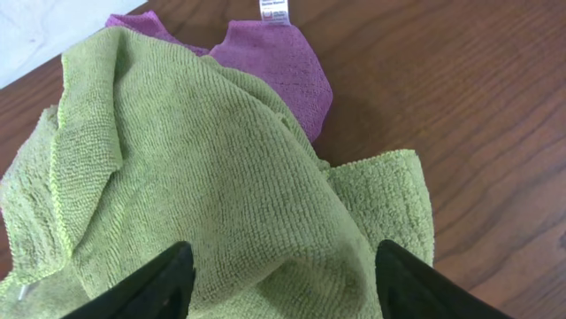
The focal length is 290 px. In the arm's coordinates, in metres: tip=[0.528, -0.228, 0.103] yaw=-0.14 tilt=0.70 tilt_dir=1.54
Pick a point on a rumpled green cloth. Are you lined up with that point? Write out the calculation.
Rumpled green cloth: at (195, 159)
Going straight down, the gripper lands at: (281, 262)
Offset right in the picture ≈ -0.039 m
Offset up in the picture ≈ 0.041 m
Picture right, in the arm's axes = (cos(yaw), sin(yaw)) = (cos(-0.14), sin(-0.14)) = (0.990, -0.140)
Picture up, in the arm's axes = (-sin(yaw), cos(yaw)) = (0.140, 0.990)
Move = offset right * picture right + offset up * picture up = -0.039 * (0.990, -0.140) + 0.041 * (0.140, 0.990) = (-0.033, 0.046) m
Target = tip + move = (0.528, -0.228) + (-0.033, 0.046) = (0.495, -0.182) m
Distance to move = sqrt((-0.033)^2 + 0.046^2) = 0.057 m
Lined up (within 0.02 m)? 0.057 >= 0.02, so no
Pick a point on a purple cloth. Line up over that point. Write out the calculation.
Purple cloth: at (285, 68)
Going straight down, the gripper lands at: (281, 262)
Offset right in the picture ≈ -0.005 m
Offset up in the picture ≈ 0.124 m
Picture right, in the arm's axes = (cos(yaw), sin(yaw)) = (cos(-0.14), sin(-0.14)) = (0.990, -0.140)
Picture up, in the arm's axes = (-sin(yaw), cos(yaw)) = (0.140, 0.990)
Move = offset right * picture right + offset up * picture up = -0.005 * (0.990, -0.140) + 0.124 * (0.140, 0.990) = (0.012, 0.123) m
Target = tip + move = (0.528, -0.228) + (0.012, 0.123) = (0.540, -0.105) m
Distance to move = sqrt(0.012^2 + 0.123^2) = 0.124 m
Lined up before moving (within 0.02 m)? 0.124 >= 0.02, so no
